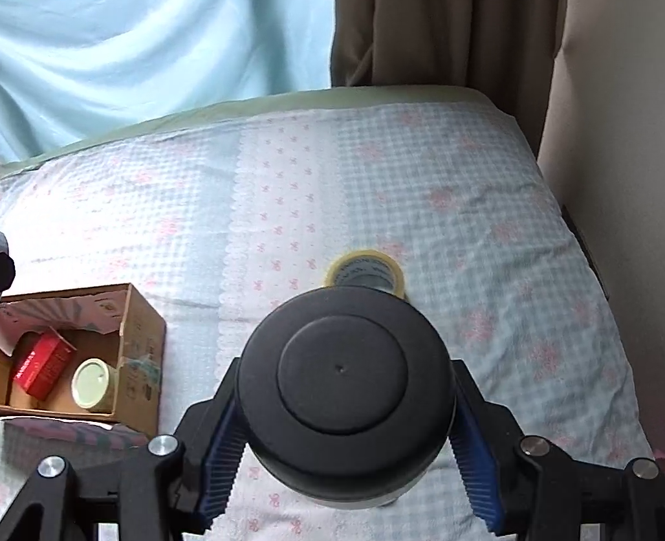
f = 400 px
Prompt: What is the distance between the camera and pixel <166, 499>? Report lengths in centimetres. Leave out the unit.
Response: 6.2

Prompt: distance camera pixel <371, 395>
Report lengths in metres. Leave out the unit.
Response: 0.082

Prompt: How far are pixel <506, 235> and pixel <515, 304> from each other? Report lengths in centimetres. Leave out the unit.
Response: 11.2

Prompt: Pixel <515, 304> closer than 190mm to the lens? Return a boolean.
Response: false

